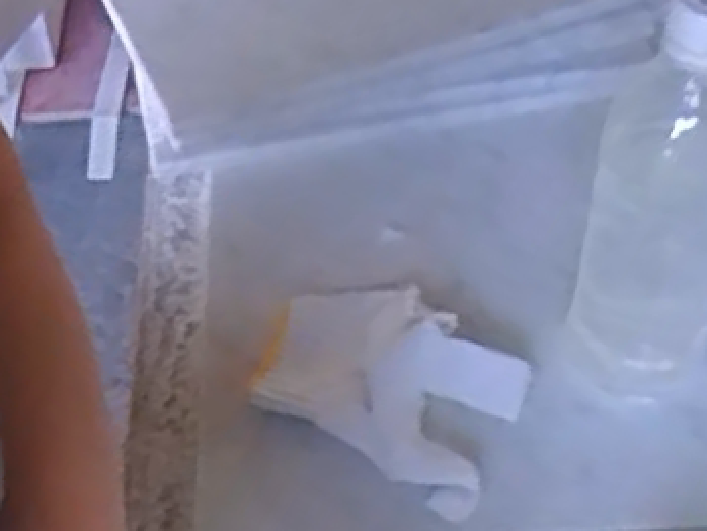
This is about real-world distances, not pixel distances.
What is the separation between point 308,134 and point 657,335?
236 millimetres

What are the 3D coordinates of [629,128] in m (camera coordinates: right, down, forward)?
(0.117, -0.058, 0.514)

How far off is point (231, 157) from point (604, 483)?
10.89 inches

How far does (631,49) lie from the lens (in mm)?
721

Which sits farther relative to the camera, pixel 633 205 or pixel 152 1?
pixel 152 1

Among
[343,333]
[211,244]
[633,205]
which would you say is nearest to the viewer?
[633,205]

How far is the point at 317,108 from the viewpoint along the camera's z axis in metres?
0.668

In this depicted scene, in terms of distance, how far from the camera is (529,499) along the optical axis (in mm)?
544

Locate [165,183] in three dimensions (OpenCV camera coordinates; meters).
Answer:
(-0.110, -0.048, 0.698)

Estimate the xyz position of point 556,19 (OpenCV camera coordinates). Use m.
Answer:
(0.116, -0.141, 0.691)

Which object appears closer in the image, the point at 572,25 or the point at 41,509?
the point at 41,509

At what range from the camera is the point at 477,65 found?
69.8cm

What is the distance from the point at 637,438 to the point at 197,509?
20.9cm

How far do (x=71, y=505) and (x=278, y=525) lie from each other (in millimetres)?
228

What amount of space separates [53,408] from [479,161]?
41.9 cm

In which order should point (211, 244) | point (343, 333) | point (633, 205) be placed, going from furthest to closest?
point (211, 244), point (343, 333), point (633, 205)

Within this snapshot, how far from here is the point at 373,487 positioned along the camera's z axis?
0.539 metres

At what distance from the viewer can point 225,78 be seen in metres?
0.656

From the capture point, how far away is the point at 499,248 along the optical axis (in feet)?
2.124

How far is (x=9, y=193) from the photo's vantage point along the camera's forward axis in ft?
1.137

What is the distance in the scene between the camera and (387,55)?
2.169 feet

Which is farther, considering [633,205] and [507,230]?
[507,230]

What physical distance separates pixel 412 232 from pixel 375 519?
182mm
